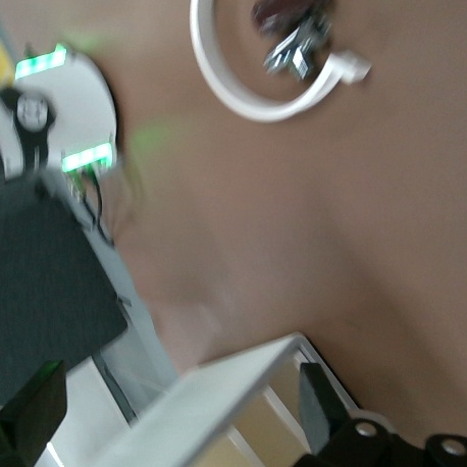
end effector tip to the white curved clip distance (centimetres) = 25.9
